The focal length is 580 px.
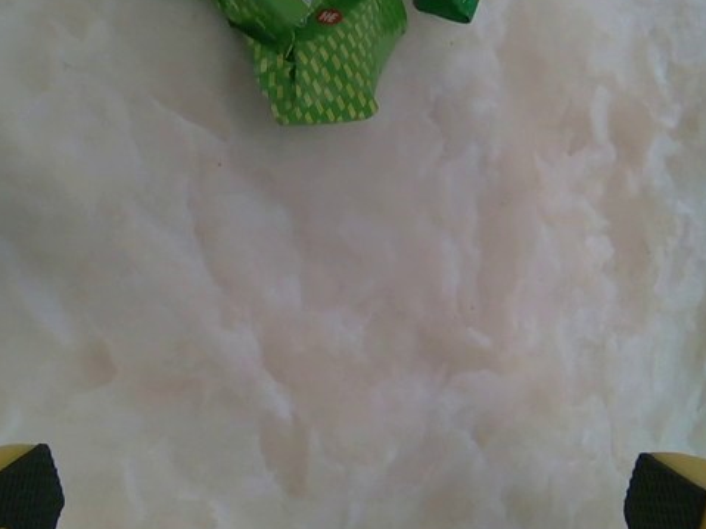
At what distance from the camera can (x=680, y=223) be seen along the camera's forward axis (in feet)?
1.008

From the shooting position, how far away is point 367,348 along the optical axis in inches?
7.60

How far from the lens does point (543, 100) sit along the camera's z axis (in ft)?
0.789

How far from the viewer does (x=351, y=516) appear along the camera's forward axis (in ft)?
0.626

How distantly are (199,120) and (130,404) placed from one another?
0.257 ft

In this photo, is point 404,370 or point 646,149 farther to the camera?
point 646,149

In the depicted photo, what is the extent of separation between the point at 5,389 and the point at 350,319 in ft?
0.323

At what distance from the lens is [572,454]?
259 mm

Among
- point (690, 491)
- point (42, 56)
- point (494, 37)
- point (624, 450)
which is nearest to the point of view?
point (690, 491)

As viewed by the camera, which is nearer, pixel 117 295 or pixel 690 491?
pixel 690 491

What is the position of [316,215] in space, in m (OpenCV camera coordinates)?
(-0.012, -0.015, 0.180)

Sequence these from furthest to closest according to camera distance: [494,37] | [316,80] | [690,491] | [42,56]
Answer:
1. [494,37]
2. [316,80]
3. [42,56]
4. [690,491]

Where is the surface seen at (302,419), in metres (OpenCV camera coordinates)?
(-0.016, 0.048, 0.179)

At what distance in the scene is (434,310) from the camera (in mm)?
209

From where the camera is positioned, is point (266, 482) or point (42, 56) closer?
point (42, 56)

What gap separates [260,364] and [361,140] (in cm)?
7.8

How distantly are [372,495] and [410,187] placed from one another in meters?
0.106

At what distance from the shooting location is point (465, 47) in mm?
214

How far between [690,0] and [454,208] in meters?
0.206

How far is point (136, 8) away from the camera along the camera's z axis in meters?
0.147

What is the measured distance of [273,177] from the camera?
6.73 inches

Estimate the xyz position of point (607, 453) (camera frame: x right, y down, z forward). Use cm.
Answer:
(12.1, 8.9, 27.6)

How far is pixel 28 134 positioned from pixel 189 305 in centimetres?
5.8
